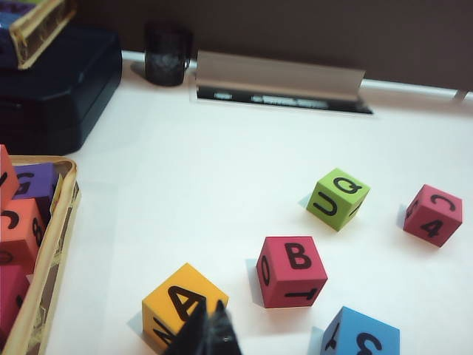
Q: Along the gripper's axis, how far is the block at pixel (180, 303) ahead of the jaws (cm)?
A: Approximately 12.1cm.
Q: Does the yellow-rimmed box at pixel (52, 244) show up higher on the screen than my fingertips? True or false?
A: True.
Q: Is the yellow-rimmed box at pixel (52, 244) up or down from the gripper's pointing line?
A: Down.
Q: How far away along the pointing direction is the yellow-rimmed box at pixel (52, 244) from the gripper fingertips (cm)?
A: Approximately 16.2cm.
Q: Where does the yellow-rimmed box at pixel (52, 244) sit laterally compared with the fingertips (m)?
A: Left 0.157m.
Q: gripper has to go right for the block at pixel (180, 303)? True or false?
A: False.
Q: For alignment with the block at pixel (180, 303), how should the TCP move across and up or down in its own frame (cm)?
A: Left 4.1cm, down 13.8cm.
